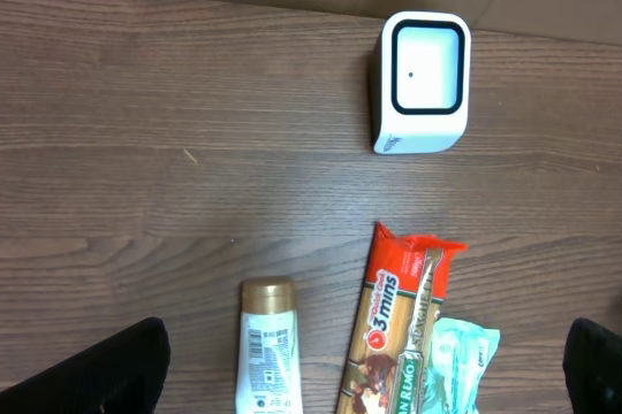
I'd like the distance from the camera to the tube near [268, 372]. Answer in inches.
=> 13 inches.
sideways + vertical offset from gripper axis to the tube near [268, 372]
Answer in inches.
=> Left by 3 inches; down by 8 inches.
